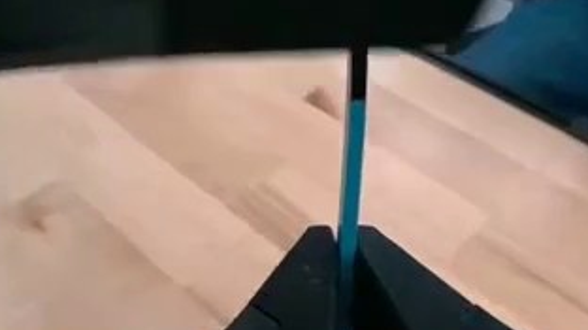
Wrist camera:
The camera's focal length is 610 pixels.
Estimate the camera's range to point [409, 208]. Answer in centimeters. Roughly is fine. Approximately 31 cm
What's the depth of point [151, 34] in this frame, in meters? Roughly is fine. Approximately 0.07 m
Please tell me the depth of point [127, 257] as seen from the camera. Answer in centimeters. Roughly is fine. Approximately 28 cm
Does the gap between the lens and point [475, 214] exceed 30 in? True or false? False
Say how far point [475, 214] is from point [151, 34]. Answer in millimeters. Approximately 267 mm
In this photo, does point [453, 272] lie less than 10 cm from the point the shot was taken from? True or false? False
